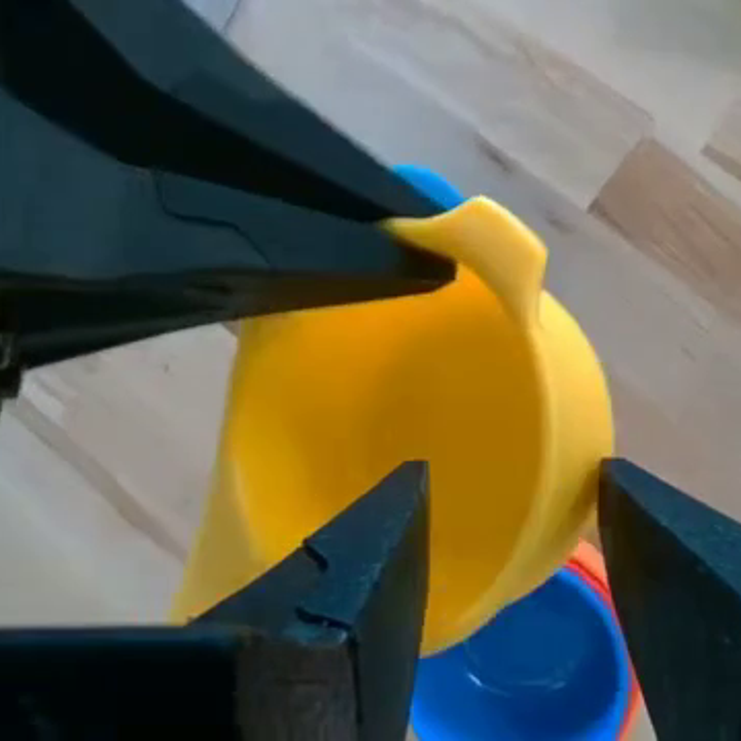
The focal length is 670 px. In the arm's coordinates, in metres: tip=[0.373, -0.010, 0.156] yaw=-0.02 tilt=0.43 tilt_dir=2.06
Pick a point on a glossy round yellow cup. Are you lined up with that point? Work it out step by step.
Glossy round yellow cup: pixel (443, 377)
Spot straight below the gripper: (524, 486)
Offset right in the image ≈ -0.019 m
Offset up in the image ≈ 0.019 m
Image right, in the arm's axes = (cos(yaw), sin(yaw)) = (cos(-0.02), sin(-0.02)) = (1.000, -0.020)
Image up, in the arm's axes = (-sin(yaw), cos(yaw)) = (0.020, 1.000)
Move = offset right × image right + offset up × image up = -0.019 × (1.000, -0.020) + 0.019 × (0.020, 1.000) = (-0.019, 0.019) m
Target = tip + move = (0.373, -0.010) + (-0.019, 0.019) = (0.354, 0.009) m
Length of the move = √((-0.019)² + 0.019²) = 0.027 m
Lined up (within 0.02 m)? 0.027 ≥ 0.02, so no
